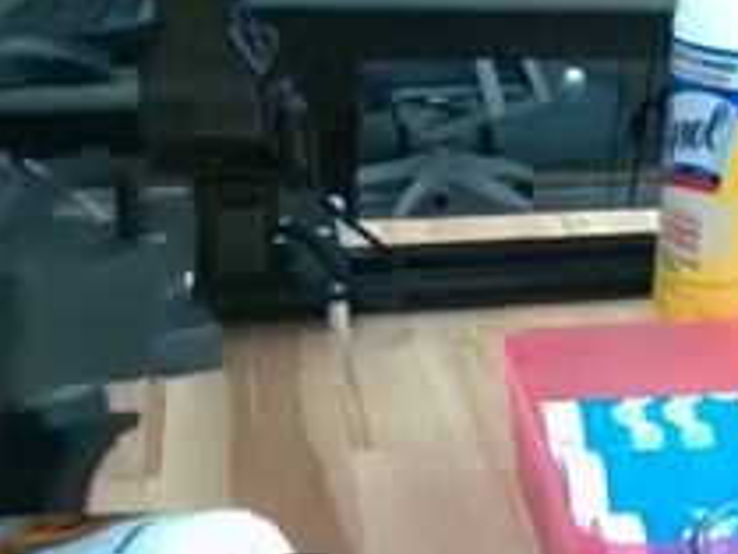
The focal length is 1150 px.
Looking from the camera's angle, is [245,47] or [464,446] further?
[245,47]

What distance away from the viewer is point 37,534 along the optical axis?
0.307 m

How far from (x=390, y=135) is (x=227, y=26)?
10.419 feet

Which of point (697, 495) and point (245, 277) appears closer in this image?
point (697, 495)

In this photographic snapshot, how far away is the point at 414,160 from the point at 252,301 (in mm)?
2957

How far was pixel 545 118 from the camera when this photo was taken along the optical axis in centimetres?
369.9

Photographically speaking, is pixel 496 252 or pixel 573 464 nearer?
pixel 573 464

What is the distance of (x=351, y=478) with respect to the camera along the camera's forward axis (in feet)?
1.793

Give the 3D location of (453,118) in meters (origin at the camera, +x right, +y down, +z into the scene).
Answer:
(0.283, -0.501, 3.756)

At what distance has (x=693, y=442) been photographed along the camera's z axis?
0.481m

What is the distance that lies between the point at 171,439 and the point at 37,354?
1.015 ft

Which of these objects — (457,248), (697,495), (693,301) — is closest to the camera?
(697,495)

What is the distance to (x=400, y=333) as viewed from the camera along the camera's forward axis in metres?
0.704

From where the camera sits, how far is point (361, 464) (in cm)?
55.7

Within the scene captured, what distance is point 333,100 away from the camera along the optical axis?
106.8cm

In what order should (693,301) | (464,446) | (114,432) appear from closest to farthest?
(114,432), (464,446), (693,301)

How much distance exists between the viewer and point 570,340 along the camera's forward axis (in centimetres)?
52.5

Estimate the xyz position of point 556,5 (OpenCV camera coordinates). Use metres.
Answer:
(0.174, -0.248, 1.070)

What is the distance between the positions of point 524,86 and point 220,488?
10.959 ft

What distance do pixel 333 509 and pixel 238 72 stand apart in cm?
25.1

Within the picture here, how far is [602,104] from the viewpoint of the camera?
3689 millimetres

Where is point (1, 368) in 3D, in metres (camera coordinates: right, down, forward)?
(-0.082, 0.022, 0.281)

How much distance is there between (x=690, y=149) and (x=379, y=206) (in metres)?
3.039
